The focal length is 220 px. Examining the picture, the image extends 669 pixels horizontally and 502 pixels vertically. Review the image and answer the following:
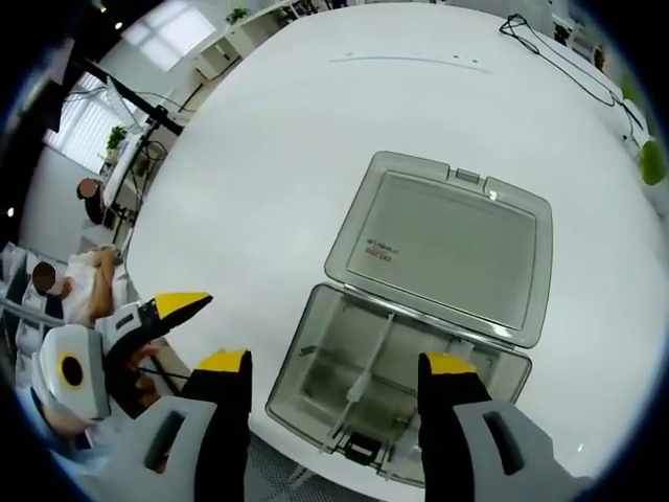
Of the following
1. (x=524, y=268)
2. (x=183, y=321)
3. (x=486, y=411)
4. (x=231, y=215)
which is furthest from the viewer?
(x=231, y=215)

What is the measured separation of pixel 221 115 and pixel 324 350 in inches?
20.14

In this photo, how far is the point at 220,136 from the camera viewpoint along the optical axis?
0.342 meters

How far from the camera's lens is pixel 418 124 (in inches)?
7.98

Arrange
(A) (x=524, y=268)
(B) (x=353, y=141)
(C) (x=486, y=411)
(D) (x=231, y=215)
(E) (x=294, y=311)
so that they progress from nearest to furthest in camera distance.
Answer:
(C) (x=486, y=411) → (A) (x=524, y=268) → (E) (x=294, y=311) → (B) (x=353, y=141) → (D) (x=231, y=215)

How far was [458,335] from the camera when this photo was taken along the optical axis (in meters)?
0.111

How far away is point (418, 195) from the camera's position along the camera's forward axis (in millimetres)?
159

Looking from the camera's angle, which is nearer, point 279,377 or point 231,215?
point 279,377

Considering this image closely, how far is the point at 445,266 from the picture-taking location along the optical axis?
139 mm

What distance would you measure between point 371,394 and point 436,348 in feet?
0.212

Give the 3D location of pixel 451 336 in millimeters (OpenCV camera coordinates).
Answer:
(90, 62, 146)

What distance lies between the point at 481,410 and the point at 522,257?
0.111m

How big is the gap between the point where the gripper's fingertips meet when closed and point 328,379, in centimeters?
6.4

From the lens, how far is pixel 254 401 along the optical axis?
18.7 centimetres

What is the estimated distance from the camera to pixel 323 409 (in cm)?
16.3

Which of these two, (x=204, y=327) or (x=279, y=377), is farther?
(x=204, y=327)

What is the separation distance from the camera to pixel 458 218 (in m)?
0.145

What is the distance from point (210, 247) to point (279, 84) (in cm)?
33.6

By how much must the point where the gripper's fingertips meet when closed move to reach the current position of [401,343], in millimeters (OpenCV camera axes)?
(48, 7, 33)

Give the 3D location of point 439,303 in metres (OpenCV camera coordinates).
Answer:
(0.068, 0.032, 0.131)

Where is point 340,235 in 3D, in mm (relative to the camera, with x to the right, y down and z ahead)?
(4, -14, 160)

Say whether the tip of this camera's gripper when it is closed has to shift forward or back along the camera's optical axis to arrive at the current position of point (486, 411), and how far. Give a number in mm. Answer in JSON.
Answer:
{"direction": "back", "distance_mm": 59}

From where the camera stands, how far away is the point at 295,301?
200 mm

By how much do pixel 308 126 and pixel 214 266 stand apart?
22.0 cm

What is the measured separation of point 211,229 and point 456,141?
0.321 m

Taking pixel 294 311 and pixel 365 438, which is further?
pixel 294 311

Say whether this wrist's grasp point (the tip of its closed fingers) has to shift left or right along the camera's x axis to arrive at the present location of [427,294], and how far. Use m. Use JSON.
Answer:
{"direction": "right", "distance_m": 0.057}
